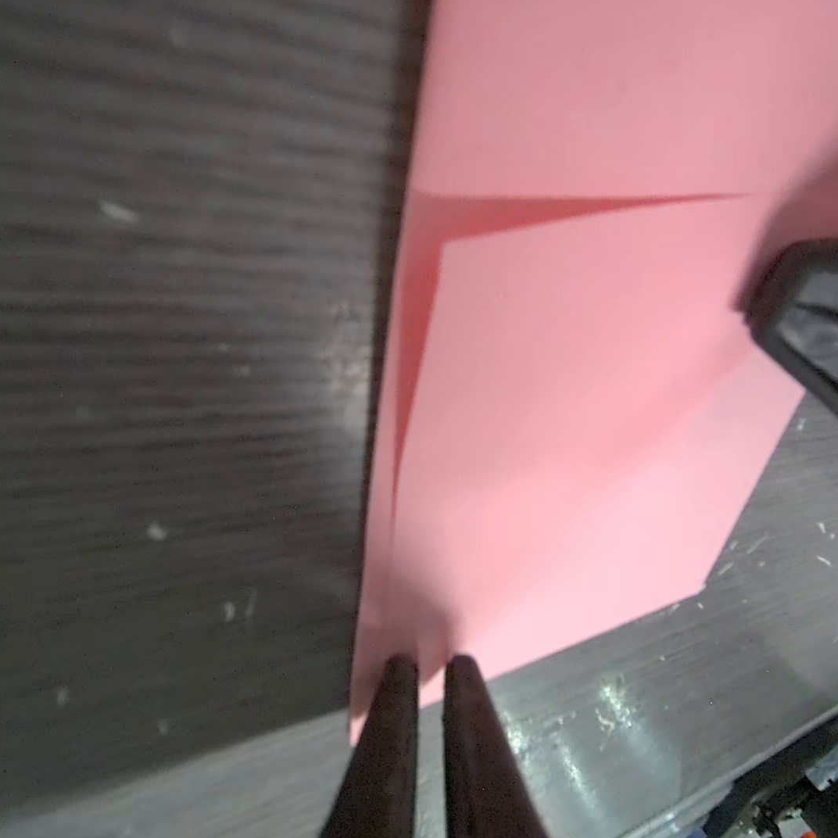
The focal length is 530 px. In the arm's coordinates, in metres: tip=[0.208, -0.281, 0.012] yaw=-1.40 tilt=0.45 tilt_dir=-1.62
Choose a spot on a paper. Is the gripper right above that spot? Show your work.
Paper: at (681, 105)
Going straight down, the gripper lands at: (409, 674)
Error right in the picture ~ 0.032 m
Error up in the picture ~ 0.087 m
Picture right, in the arm's axes = (cos(yaw), sin(yaw)) = (cos(-1.40), sin(-1.40)) = (0.170, -0.985)
Picture up, in the arm's axes = (-sin(yaw), cos(yaw)) = (0.985, 0.170)
Move = error right * picture right + error up * picture up = 0.032 * (0.170, -0.985) + 0.087 * (0.985, 0.170) = (0.091, -0.017) m
New position = tip + move = (0.208, -0.281) + (0.091, -0.017) = (0.299, -0.298) m
Length of the move = sqrt(0.091**2 + (-0.017)**2) = 0.093 m
Lined up (within 0.02 m)? 0.093 >= 0.02, so no
